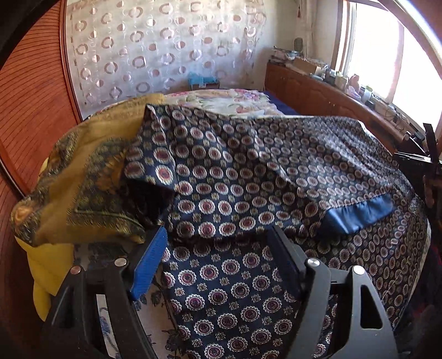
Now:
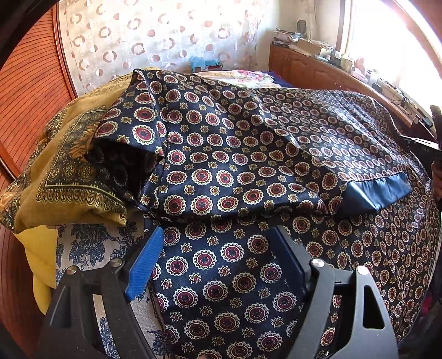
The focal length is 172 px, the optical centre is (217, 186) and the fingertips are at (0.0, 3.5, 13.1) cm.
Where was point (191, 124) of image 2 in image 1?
[196, 158]
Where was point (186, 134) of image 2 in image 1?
[192, 167]
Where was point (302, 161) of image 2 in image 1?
[289, 191]
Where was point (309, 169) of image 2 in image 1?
[294, 199]
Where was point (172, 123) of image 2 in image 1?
[180, 157]
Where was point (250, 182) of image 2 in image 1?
[245, 210]
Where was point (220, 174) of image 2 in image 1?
[221, 204]
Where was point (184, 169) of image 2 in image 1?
[192, 199]
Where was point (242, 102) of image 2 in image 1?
[239, 136]
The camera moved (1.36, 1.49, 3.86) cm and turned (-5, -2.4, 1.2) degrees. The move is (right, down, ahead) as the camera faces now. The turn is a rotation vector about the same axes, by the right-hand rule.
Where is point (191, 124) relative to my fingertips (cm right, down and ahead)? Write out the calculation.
Same point in image 1: (196, 158)
Lens distortion: too large to triangulate
Depth by eye ~ 16.2 cm
Right of the camera ~ -2.6 cm
Down from the camera ~ -6.1 cm
From the fingertips = (right, down, depth) - fingertips = (-2.6, -6.1, 16.2) - (0.0, 3.5, 13.1) = (-2.6, -9.6, 3.1) cm
Between the fingers? no
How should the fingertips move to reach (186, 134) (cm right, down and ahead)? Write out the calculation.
Same point in image 1: (192, 167)
Lens distortion: too large to triangulate
Depth by eye ~ 15.9 cm
Right of the camera ~ -3.0 cm
Down from the camera ~ -5.0 cm
From the fingertips = (right, down, depth) - fingertips = (-3.0, -5.0, 15.9) - (0.0, 3.5, 13.1) = (-3.0, -8.5, 2.8) cm
Between the fingers? no
